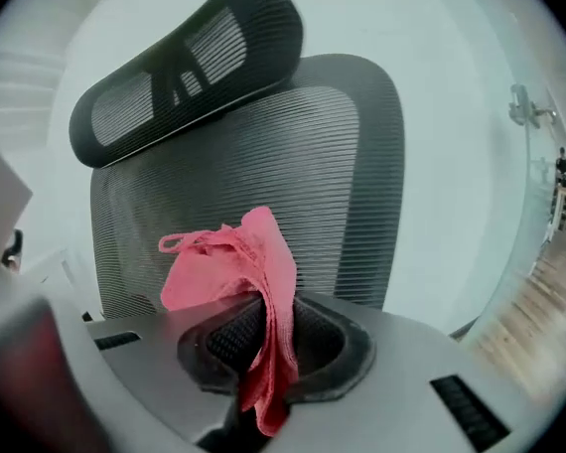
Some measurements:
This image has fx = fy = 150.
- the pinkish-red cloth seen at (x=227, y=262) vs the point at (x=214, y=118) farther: the point at (x=214, y=118)
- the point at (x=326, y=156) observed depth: 11.8 centimeters
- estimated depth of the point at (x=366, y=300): 11.4 centimeters
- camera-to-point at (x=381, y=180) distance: 10.9 centimeters
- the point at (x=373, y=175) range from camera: 11.0 centimeters
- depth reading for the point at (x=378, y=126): 10.2 centimeters
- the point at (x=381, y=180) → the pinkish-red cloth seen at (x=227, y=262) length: 13.8 centimeters
